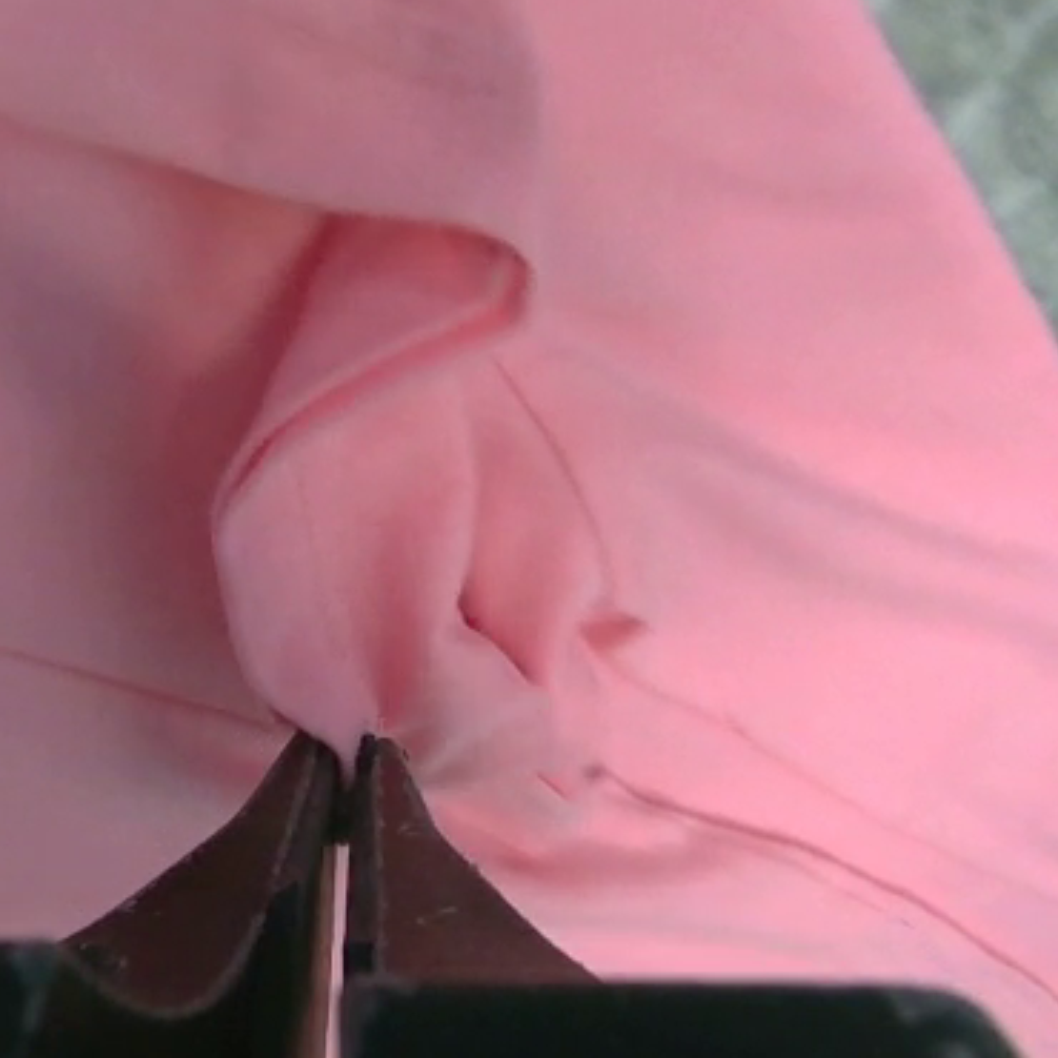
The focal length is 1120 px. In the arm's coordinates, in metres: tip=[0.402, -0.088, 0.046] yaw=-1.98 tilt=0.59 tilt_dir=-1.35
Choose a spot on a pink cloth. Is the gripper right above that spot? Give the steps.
Pink cloth: at (373, 619)
Spot straight below the gripper: (316, 713)
Gap right in the picture ≈ 0.010 m
Gap up in the picture ≈ 0.011 m
Picture right, in the arm's axes = (cos(yaw), sin(yaw)) = (cos(-1.98), sin(-1.98)) = (-0.398, -0.917)
Picture up, in the arm's axes = (-sin(yaw), cos(yaw)) = (0.917, -0.398)
Move = gap right · picture right + gap up · picture up = 0.010 · (-0.398, -0.917) + 0.011 · (0.917, -0.398) = (0.006, -0.014) m
New position = tip + move = (0.402, -0.088) + (0.006, -0.014) = (0.408, -0.102) m
Distance to move = √(0.006² + (-0.014)²) = 0.015 m
Lined up (within 0.02 m)? 0.015 < 0.02, so yes
